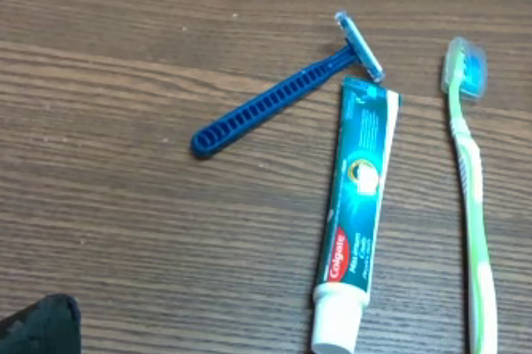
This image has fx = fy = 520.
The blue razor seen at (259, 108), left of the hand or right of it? left
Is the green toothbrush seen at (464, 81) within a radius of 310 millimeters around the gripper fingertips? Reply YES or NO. YES
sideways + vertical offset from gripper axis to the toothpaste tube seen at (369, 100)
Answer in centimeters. right 1.6 centimeters, down 2.7 centimeters
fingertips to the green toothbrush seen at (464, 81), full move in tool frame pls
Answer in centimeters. right 7.3 centimeters, down 2.8 centimeters, forward 21.3 centimeters
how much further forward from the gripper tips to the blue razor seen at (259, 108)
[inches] around 6.6 inches
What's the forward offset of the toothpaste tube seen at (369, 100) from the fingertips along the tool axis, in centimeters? around 17.8 centimeters
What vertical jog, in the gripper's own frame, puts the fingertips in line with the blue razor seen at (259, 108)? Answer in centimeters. down 2.7 centimeters
